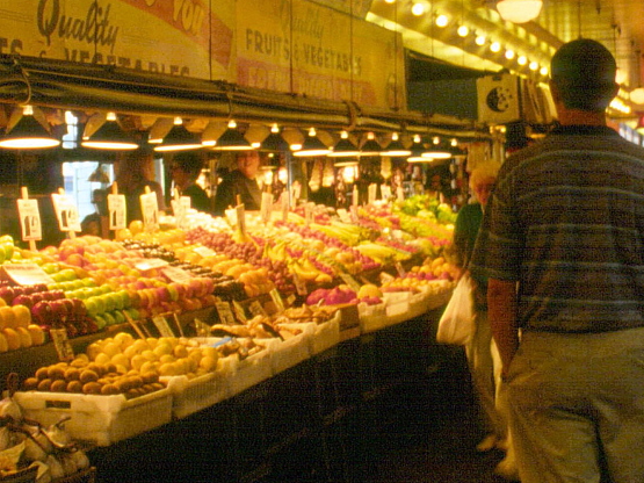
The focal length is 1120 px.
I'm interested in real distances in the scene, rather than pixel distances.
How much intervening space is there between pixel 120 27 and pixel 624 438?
484cm

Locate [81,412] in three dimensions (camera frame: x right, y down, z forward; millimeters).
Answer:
(-1087, 771, 5087)

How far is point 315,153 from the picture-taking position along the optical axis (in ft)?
39.4

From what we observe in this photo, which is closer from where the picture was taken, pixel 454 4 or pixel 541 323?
pixel 541 323

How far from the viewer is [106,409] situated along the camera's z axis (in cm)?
503

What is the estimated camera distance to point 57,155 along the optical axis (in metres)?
14.9

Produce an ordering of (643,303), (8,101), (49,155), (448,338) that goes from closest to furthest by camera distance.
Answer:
(643,303), (8,101), (448,338), (49,155)

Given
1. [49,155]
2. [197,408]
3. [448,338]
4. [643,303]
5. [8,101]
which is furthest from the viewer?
[49,155]

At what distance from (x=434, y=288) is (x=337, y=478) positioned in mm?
2848

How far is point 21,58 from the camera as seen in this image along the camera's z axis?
4.93 meters

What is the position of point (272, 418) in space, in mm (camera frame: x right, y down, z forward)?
(-321, 1113, 7198)

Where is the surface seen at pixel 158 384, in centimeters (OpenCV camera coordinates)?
(-81, 70, 557)

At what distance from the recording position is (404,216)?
1411cm

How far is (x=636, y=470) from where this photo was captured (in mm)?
3685

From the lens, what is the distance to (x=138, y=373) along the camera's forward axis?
18.5 ft

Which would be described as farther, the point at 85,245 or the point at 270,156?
the point at 270,156

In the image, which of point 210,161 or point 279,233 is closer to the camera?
point 279,233

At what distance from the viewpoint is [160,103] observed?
591 cm

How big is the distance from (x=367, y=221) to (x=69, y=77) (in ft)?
25.9

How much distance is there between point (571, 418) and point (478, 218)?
179 inches

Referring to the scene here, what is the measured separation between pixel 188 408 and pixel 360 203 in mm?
12318

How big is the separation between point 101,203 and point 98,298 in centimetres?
715

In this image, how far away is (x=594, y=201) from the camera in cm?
371
